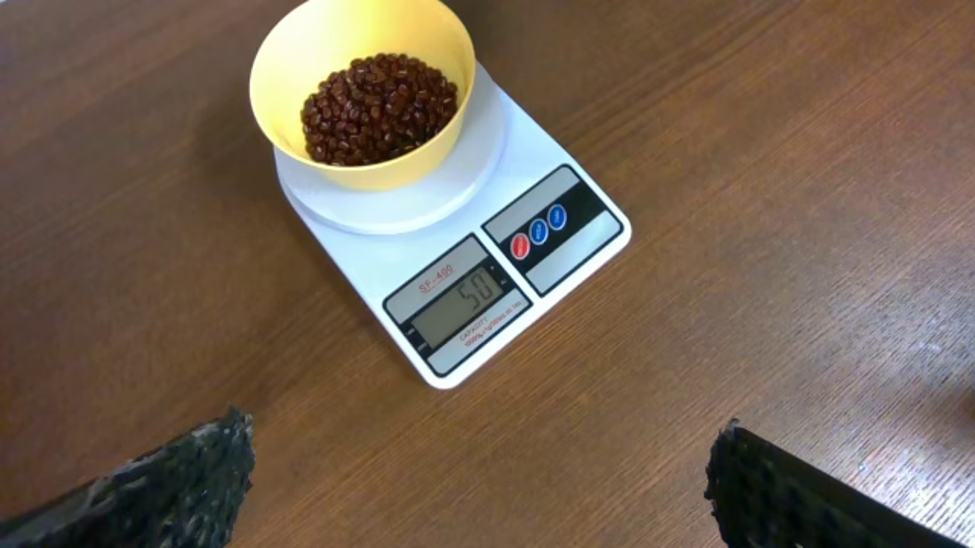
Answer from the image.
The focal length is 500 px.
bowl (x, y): (311, 55)
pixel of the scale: (503, 289)
